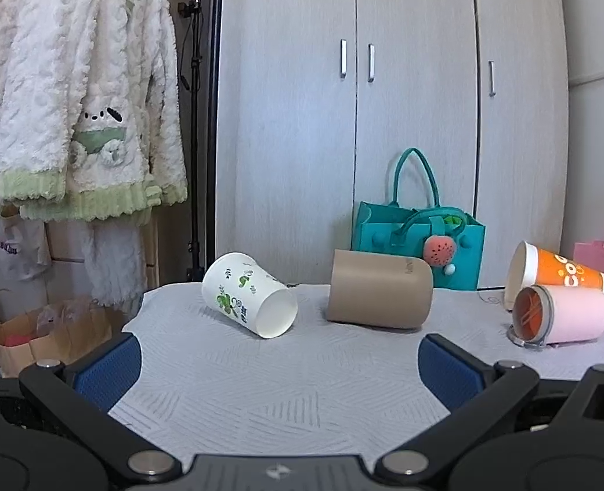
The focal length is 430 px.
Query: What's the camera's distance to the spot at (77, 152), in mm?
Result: The depth is 662 millimeters.
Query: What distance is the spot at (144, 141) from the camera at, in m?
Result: Its depth is about 0.89 meters.
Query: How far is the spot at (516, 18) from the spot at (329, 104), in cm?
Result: ~66 centimeters
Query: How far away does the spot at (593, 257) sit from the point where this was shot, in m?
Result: Roughly 0.96 meters.
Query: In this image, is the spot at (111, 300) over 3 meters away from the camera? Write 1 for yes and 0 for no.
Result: 0
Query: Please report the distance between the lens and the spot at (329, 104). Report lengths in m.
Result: It's 1.03 meters away.
